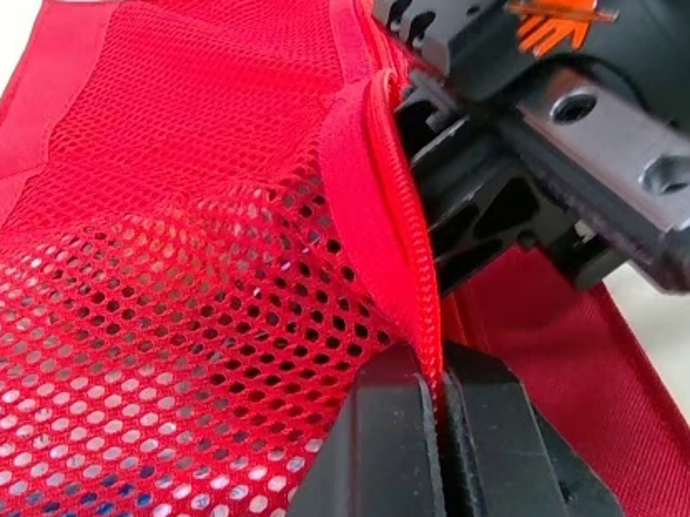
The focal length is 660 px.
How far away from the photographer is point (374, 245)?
0.352ft

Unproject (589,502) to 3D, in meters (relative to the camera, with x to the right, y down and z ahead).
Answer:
(0.023, 0.023, 0.061)

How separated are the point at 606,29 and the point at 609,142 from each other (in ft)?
0.07

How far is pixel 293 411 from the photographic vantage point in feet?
0.38

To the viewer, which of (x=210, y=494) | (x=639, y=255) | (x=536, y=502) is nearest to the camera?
(x=536, y=502)

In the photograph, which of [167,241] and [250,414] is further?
[167,241]

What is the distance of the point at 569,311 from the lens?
0.15 m

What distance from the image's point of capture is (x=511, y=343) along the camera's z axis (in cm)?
14.4

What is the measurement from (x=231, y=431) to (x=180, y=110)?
14.6 cm

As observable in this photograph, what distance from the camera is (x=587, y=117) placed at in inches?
3.56

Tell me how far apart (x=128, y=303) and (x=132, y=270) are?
0.036 feet

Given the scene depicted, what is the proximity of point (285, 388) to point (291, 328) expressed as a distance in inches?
0.51

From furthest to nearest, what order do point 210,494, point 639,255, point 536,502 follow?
point 210,494
point 639,255
point 536,502

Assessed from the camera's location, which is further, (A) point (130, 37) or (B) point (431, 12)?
(A) point (130, 37)

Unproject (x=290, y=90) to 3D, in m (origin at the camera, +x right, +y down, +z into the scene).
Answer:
(-0.019, -0.058, 0.230)

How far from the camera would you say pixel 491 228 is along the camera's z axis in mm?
117

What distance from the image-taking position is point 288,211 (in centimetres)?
13.9

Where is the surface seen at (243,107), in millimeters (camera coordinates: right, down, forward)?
(-34, -51, 225)

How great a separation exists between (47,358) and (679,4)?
13.1cm

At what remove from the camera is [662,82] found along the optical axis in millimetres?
96

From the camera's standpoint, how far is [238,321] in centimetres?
13.5

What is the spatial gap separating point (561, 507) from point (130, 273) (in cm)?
11.5

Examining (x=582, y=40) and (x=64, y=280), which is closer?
(x=582, y=40)
